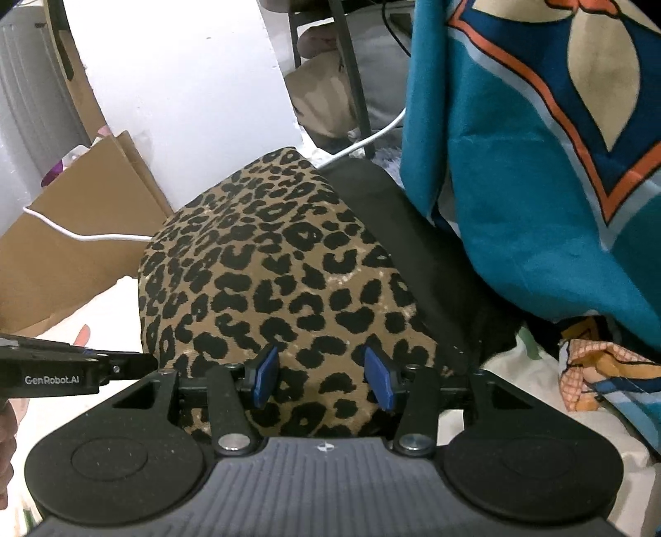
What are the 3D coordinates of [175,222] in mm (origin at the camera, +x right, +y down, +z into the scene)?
(-165, -63, 294)

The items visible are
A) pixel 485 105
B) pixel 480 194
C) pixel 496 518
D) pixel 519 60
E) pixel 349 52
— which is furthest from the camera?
pixel 349 52

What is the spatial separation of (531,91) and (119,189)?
1.426 feet

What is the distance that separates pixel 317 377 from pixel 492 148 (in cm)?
15.5

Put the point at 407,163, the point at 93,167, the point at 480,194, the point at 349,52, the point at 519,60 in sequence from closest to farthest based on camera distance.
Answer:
the point at 519,60, the point at 480,194, the point at 407,163, the point at 93,167, the point at 349,52

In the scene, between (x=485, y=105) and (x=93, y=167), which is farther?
(x=93, y=167)

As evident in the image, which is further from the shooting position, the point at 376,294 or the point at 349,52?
the point at 349,52

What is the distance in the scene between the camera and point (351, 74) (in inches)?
16.93

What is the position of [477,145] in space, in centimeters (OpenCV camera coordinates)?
(8.4, -7.8, 15.1)

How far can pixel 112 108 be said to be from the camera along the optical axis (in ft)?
0.877

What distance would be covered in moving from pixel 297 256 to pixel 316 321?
2.09 inches

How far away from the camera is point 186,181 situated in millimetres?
359

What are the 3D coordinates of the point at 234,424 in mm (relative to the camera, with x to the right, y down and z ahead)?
(-22, 33, 63)

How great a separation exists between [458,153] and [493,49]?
74 mm

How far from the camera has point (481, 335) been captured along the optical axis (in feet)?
0.600

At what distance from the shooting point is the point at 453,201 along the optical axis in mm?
213

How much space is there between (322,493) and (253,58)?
0.397m

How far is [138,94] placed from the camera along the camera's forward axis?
0.270 m

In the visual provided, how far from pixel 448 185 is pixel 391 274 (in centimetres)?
9.0

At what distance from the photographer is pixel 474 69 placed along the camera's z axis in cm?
12.1

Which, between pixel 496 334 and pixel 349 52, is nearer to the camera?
pixel 496 334

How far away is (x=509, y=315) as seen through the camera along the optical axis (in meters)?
0.190

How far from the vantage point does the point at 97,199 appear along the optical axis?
1.050 feet
